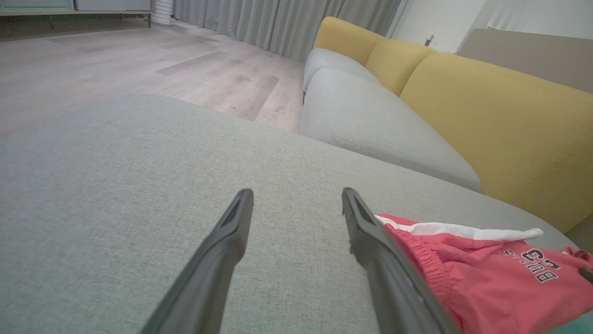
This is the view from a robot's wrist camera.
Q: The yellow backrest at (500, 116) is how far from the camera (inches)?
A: 30.0 in.
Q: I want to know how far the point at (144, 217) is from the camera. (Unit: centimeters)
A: 20.7 cm.
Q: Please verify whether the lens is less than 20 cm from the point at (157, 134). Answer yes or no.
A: No.
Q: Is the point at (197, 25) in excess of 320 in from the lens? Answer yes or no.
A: No.
